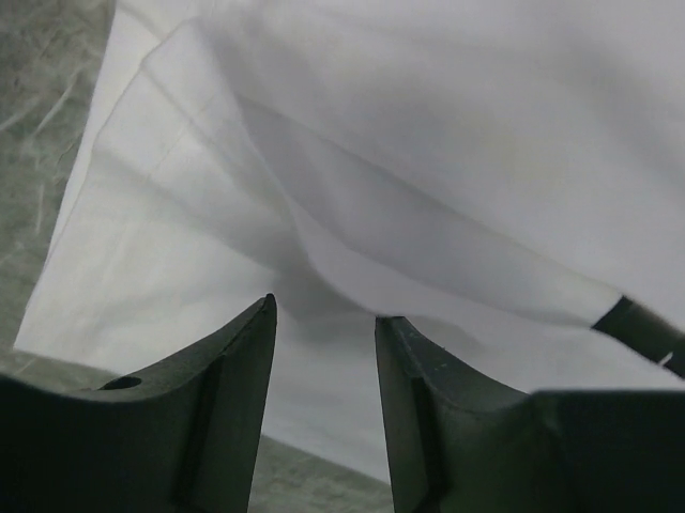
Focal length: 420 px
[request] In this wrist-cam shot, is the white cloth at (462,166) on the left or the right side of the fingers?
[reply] right
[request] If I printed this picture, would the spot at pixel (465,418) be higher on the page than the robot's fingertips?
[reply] no
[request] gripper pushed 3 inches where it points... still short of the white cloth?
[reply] no
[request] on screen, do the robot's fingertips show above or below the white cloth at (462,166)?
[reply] below
